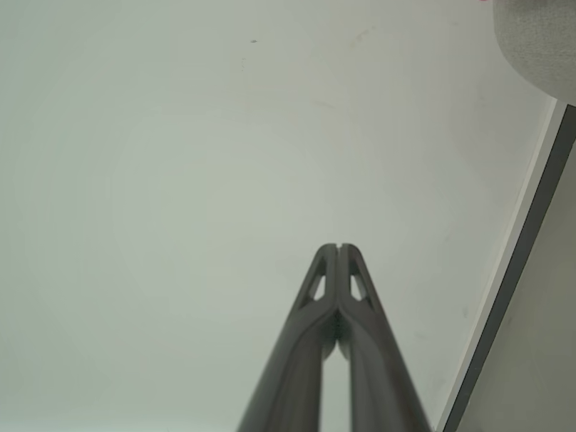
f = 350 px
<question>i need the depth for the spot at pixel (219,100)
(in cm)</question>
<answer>59.8 centimetres</answer>
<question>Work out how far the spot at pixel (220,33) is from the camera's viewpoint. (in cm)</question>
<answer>55.5 centimetres</answer>
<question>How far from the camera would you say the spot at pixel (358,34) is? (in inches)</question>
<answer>21.1 inches</answer>
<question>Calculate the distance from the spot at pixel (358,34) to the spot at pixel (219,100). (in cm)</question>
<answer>24.4 centimetres</answer>
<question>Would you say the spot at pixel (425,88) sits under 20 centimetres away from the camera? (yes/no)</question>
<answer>No</answer>
